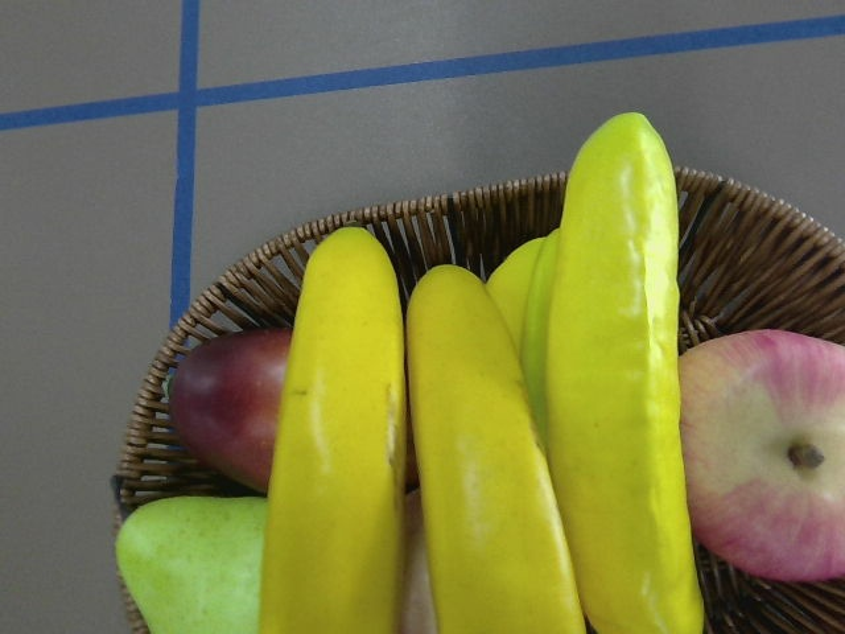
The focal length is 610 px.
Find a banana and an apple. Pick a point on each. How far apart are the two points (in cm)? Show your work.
Banana: pixel (333, 540), depth ≈ 16.1 cm
Apple: pixel (761, 390), depth ≈ 18.6 cm
Offset across the image ≈ 13.2 cm
Depth offset = 18.6 - 16.1 = 2.5 cm
Straight-line distance = √(offset across the image² + depth offset²) = √(13.2² + 2.5²) = 13.4 cm
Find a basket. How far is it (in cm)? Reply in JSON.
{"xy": [761, 264], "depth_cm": 24.5}
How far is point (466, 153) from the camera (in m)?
0.300
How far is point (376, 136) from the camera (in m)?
0.307
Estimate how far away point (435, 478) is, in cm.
16.7
